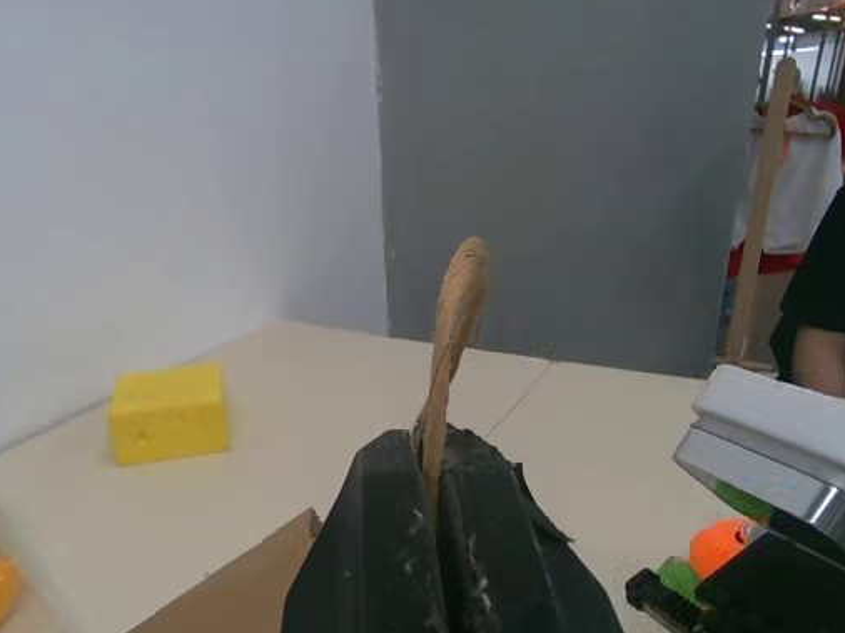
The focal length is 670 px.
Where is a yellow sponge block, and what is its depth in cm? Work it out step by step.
Pixel: (166, 413)
Edges: (111, 421), (225, 406)
Size in pixels = √((225 - 111)² + (421 - 406)²) = 115 px
Actual size ≈ 10.3 cm
Depth = focal length × actual size / size in pixels = 670 × 10.3 / 115 = 60.0 cm
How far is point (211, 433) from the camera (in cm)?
61.4
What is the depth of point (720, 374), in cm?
15.2
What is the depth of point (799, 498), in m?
0.135
